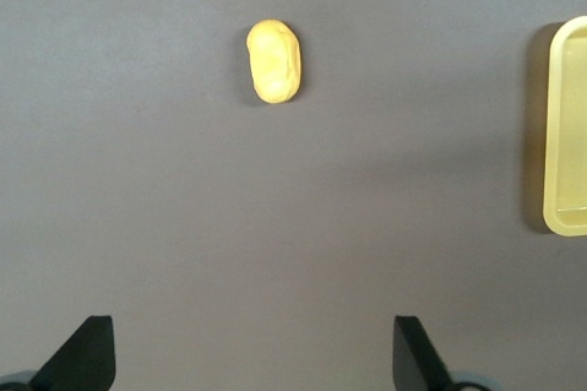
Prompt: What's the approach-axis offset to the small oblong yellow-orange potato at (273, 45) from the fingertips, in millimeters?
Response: Around 363 mm

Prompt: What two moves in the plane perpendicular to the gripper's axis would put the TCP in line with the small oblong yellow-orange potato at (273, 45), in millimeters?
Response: Left 1 mm, up 163 mm

